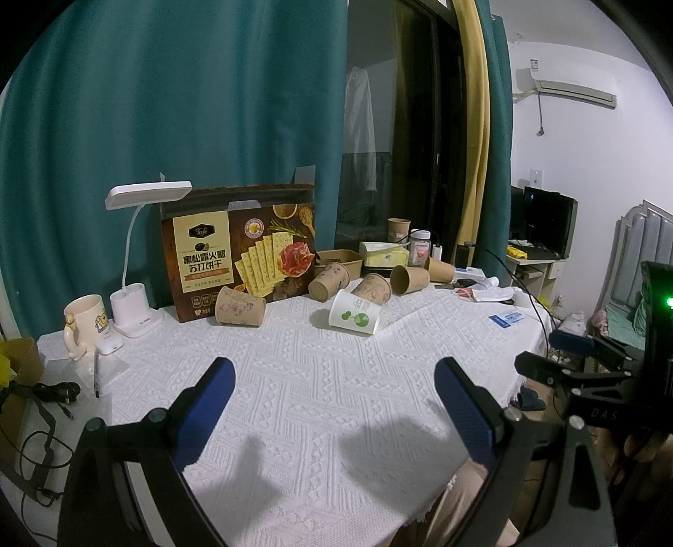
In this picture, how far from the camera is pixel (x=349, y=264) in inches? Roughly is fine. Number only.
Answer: 27
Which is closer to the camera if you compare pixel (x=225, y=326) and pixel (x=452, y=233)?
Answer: pixel (x=225, y=326)
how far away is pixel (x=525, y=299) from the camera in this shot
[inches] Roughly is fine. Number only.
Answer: 22
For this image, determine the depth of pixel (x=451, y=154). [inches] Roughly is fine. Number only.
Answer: 43
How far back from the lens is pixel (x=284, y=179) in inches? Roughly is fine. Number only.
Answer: 24
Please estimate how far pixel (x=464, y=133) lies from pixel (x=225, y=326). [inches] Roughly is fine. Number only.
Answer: 51
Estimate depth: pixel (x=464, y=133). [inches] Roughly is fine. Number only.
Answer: 39
